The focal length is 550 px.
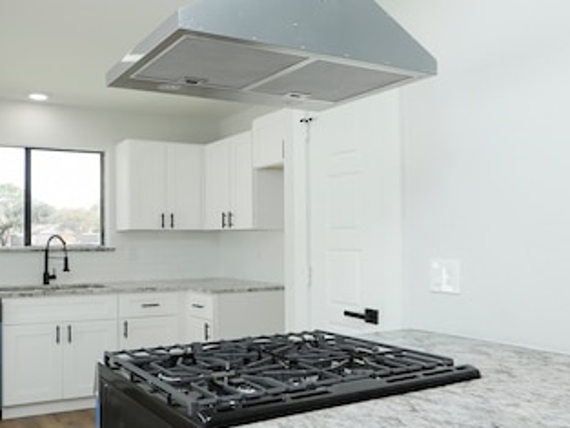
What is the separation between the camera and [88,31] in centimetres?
304

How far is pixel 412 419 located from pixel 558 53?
1377mm

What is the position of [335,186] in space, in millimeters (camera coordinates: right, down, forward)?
(226, -128, 2741)

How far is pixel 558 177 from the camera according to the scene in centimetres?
197

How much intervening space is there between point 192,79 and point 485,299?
1.35 metres

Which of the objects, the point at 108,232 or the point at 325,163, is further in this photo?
the point at 108,232

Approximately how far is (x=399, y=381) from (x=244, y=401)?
0.44 m

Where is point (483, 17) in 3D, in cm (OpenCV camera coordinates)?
(70, -72, 220)

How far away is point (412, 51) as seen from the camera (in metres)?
1.56

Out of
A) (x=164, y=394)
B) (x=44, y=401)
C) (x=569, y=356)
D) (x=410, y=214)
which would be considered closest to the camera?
(x=164, y=394)

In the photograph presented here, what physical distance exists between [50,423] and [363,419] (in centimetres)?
324

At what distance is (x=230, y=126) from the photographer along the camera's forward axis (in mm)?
5363

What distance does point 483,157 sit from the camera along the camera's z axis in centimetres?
218

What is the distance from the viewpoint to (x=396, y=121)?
8.09ft

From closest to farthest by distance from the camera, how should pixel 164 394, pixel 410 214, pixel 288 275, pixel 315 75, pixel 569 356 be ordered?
1. pixel 164 394
2. pixel 315 75
3. pixel 569 356
4. pixel 410 214
5. pixel 288 275

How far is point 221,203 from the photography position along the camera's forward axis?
477 cm

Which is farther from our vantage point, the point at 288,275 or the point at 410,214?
the point at 288,275

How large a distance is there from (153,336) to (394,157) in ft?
8.73

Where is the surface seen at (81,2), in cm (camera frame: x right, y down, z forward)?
(-103, -106, 267)

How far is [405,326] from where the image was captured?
2.41 metres

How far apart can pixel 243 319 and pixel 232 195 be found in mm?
1057

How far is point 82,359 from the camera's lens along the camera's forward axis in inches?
156

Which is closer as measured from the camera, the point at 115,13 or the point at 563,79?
the point at 563,79
